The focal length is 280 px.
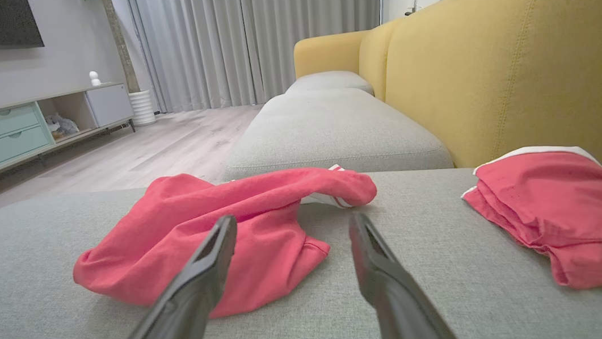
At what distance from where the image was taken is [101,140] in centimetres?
271.6

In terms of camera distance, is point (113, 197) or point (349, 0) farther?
point (349, 0)

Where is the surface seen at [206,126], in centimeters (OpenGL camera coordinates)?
(-93.4, 41.5, -277.7)

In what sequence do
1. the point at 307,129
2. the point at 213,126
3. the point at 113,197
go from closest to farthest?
1. the point at 113,197
2. the point at 307,129
3. the point at 213,126

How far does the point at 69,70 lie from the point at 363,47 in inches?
105.04

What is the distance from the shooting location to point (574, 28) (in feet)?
1.558

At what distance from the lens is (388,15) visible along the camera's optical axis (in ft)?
9.584

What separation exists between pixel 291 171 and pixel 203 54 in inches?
150.52

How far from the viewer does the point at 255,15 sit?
3.445 metres

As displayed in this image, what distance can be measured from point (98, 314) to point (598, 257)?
1.308 feet

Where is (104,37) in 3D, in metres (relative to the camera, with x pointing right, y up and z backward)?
(-2.123, 1.422, -3.036)

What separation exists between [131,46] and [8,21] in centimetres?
154.4

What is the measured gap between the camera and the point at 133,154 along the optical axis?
2129mm

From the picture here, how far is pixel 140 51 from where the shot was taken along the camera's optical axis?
11.957 feet

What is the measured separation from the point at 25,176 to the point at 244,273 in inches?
102.54

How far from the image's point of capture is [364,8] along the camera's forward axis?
3355 millimetres

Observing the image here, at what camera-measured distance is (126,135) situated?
9.186ft

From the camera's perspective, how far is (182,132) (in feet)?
8.817

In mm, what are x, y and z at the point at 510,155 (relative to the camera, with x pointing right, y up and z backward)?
(242, 15, -332)

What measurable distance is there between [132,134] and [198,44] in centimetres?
147.5

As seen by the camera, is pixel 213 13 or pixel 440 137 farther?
pixel 213 13

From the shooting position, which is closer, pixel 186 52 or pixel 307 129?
pixel 307 129

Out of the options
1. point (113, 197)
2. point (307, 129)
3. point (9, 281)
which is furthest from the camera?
point (307, 129)
